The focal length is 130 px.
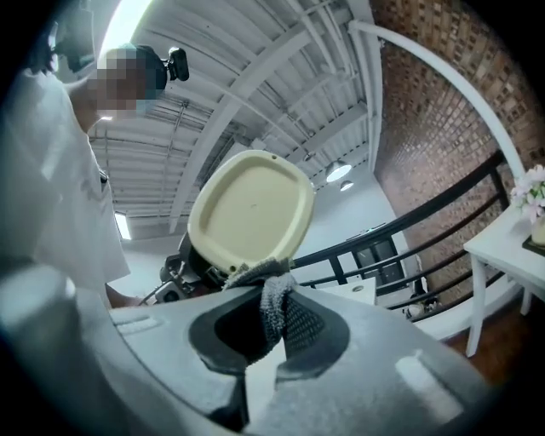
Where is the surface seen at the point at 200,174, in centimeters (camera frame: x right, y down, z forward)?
(-147.1, -89.2, 227.0)

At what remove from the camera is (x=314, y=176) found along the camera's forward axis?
4433 mm

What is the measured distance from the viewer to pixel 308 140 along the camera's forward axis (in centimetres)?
252.0

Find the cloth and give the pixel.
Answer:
[277,311]

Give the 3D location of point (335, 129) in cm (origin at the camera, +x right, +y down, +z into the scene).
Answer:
(124.3, -181.2, 215.6)

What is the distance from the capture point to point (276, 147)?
2.485 meters

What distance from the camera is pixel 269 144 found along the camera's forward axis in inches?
91.47

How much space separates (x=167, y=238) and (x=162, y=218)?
742 mm

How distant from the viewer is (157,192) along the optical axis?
214.7cm

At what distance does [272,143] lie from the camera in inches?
91.51

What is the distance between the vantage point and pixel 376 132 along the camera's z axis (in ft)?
6.805

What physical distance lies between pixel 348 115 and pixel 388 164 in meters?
1.765

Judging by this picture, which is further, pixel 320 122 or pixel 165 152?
pixel 320 122

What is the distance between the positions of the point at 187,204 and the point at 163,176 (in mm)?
1260

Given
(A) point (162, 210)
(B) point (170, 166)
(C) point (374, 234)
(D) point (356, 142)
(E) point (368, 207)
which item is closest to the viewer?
(C) point (374, 234)

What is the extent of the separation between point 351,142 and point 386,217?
3403mm

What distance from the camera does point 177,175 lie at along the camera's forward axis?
203.8 cm
